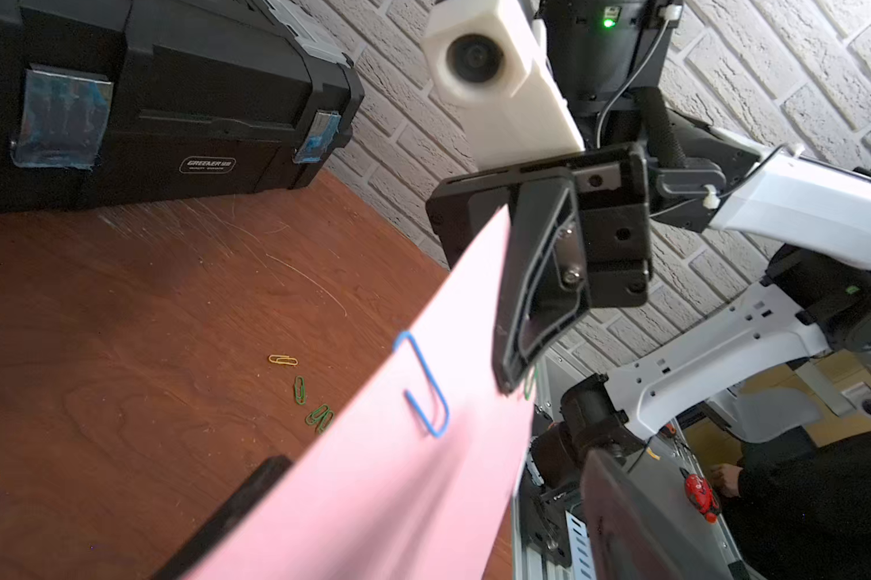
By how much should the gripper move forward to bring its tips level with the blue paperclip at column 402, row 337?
8 mm
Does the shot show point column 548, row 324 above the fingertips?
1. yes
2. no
1
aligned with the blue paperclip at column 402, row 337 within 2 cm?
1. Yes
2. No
2
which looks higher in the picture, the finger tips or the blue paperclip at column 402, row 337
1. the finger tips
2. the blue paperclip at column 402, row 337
2
